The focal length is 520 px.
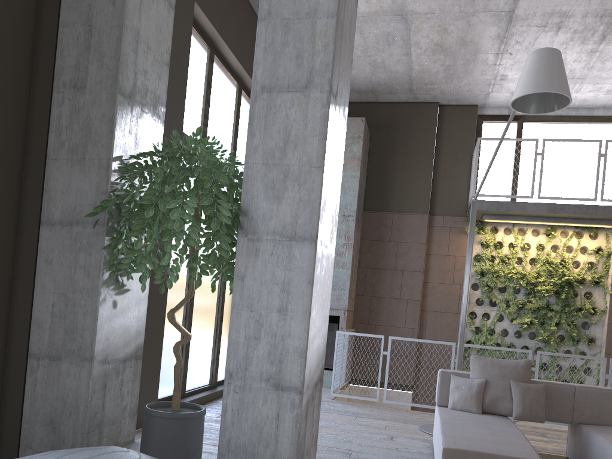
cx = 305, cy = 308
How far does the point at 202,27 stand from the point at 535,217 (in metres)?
5.71

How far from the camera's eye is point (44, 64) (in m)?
2.88

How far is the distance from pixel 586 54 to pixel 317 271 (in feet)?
22.5

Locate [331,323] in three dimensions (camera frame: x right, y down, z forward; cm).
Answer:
(43, 26, 888)

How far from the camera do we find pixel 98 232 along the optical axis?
2.77 m

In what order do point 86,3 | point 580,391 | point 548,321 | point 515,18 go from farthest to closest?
1. point 548,321
2. point 515,18
3. point 580,391
4. point 86,3

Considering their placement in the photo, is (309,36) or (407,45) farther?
(407,45)

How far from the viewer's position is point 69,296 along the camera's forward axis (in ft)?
9.21

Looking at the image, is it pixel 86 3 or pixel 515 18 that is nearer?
pixel 86 3

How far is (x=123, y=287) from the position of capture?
2.95 m

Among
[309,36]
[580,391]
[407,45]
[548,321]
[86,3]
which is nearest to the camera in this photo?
[309,36]

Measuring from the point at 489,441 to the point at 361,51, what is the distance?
616cm

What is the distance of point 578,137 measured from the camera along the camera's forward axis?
8.96 m

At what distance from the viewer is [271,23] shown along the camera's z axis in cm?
259

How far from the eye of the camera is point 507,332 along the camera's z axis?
30.5 ft

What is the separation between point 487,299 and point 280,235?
7.34m

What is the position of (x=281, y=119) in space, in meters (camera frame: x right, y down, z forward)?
(-0.12, -0.92, 2.56)

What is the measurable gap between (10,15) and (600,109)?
915 centimetres

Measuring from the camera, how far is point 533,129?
359 inches

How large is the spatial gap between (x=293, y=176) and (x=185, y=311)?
386cm

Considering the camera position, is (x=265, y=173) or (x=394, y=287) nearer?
(x=265, y=173)

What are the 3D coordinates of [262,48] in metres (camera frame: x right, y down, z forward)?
(-0.22, -1.29, 2.59)

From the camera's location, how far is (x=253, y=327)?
257 centimetres
